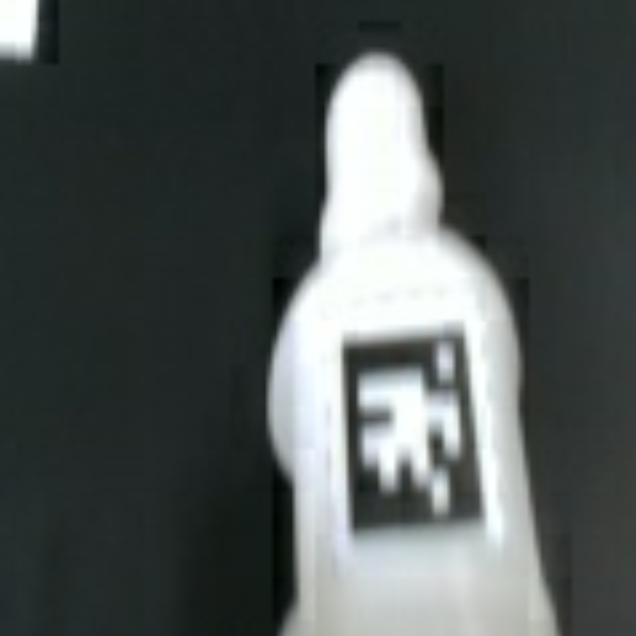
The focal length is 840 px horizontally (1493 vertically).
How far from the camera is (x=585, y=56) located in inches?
7.90

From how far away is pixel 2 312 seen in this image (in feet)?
0.578

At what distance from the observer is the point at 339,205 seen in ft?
0.507

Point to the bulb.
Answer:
(403, 526)

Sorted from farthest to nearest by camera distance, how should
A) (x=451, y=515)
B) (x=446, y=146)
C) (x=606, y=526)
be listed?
1. (x=446, y=146)
2. (x=606, y=526)
3. (x=451, y=515)

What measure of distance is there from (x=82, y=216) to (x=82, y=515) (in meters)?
0.039

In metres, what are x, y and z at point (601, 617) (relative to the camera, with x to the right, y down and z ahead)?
(0.055, 0.033, 0.165)

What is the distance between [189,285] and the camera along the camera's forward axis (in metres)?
0.180

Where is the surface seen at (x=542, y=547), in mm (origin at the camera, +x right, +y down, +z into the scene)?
(45, 26, 168)

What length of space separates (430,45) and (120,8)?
0.073 metres

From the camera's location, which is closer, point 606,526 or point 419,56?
point 606,526

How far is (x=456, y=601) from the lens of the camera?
114 mm

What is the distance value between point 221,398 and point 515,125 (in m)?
0.077

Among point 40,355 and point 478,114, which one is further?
point 478,114

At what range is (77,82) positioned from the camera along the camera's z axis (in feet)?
0.629

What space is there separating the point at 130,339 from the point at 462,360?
0.247 ft

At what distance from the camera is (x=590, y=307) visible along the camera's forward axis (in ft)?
0.600

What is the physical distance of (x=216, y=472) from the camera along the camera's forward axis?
0.169 metres
